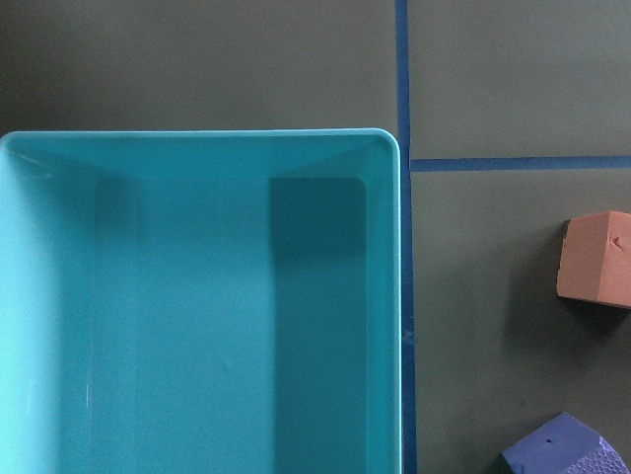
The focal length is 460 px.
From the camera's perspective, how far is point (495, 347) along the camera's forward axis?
36.2 centimetres

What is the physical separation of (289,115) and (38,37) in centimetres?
22.1

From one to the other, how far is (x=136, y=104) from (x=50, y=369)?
0.705ft

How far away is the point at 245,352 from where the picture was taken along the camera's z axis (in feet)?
1.197

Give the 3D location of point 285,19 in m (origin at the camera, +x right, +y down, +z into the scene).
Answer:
(-0.025, -0.181, 0.376)

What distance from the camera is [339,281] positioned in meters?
0.366

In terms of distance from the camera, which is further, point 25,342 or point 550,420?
point 550,420

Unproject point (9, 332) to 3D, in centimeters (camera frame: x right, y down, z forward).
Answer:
(-19.6, 5.9, 29.1)

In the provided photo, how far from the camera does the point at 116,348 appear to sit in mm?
367

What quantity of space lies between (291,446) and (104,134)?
26.5 centimetres

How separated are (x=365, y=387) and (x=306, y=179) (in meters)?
0.172

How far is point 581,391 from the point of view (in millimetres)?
359

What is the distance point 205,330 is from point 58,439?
13.2cm

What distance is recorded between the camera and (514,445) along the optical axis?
35.7cm

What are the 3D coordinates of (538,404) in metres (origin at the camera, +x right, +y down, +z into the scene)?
(0.175, 0.129, 0.359)

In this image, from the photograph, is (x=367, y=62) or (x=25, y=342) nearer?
(x=25, y=342)

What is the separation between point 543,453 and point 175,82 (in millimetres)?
400

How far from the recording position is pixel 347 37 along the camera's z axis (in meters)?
0.375

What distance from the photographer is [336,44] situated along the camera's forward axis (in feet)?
1.229

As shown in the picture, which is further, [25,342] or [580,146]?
[580,146]

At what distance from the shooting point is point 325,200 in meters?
0.369
